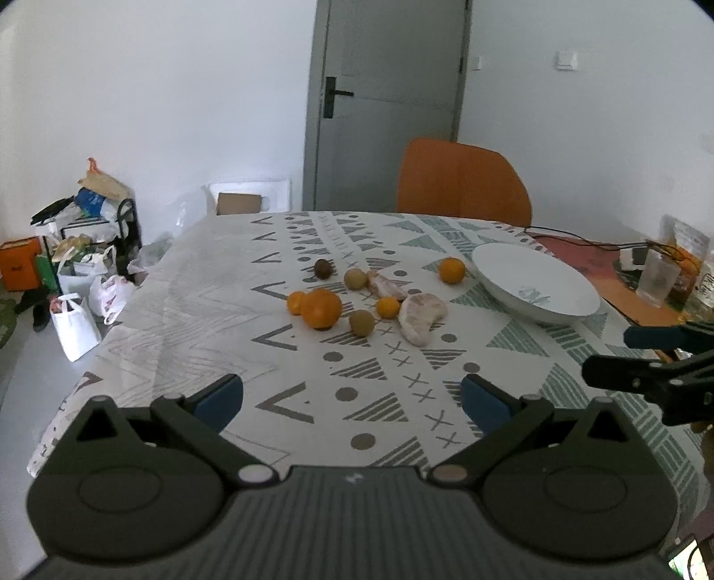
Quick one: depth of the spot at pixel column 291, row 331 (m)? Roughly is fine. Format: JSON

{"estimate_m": 0.34}

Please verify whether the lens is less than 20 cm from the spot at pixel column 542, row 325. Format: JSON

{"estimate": false}

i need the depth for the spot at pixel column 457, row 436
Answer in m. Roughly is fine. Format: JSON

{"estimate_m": 0.24}

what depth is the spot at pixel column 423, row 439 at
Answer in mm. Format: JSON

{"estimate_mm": 236}

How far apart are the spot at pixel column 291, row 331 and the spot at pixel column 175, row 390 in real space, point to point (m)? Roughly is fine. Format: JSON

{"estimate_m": 0.13}

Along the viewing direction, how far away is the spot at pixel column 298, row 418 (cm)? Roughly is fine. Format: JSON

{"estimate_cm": 25}

